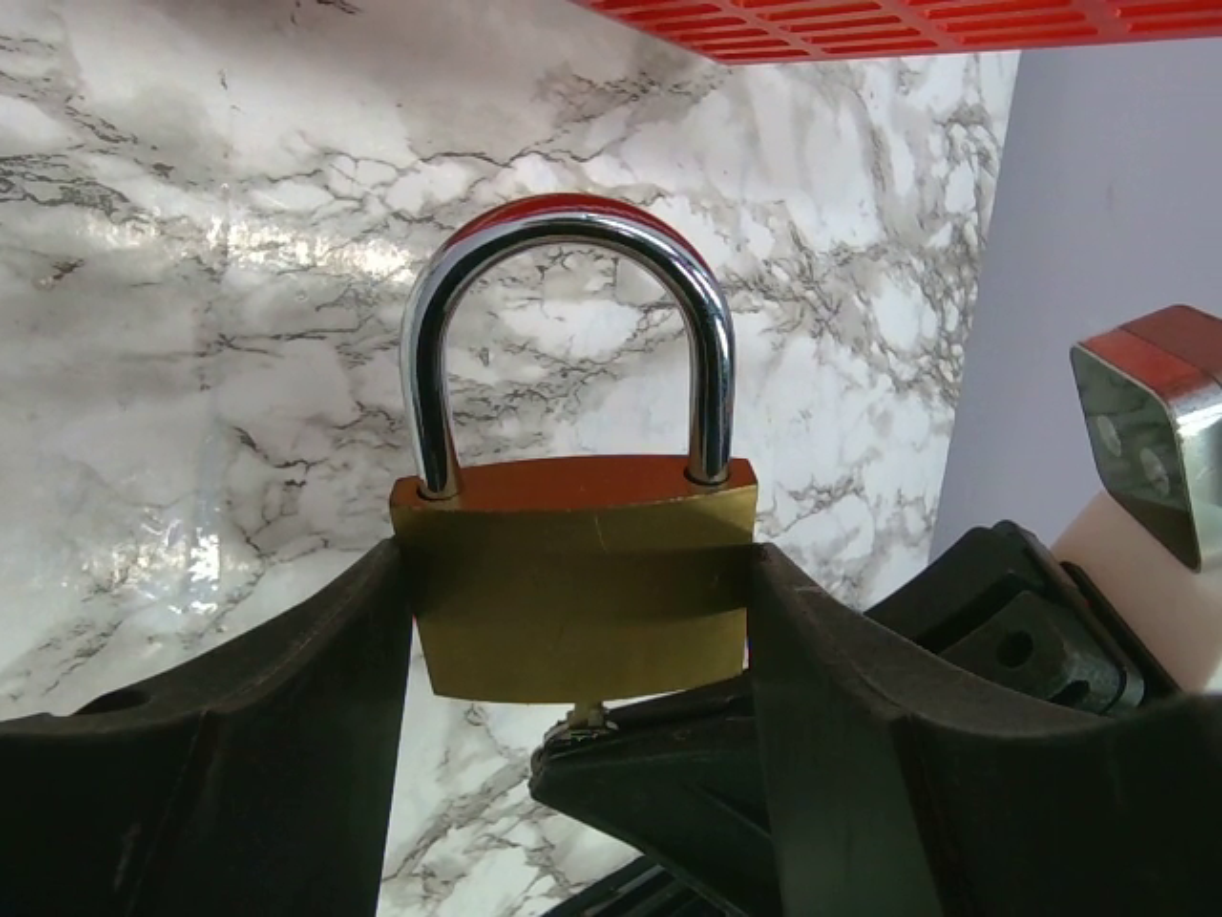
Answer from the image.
### Is the brass padlock near 583,577's width under 30 millimetres?
(1) No (2) Yes
(1)

### Depth reading at the shackle near 524,224?
(1) 58 millimetres (2) 29 millimetres (3) 117 millimetres
(3)

### Range to the brass padlock near 583,577?
(1) 302 millimetres (2) 137 millimetres
(2)

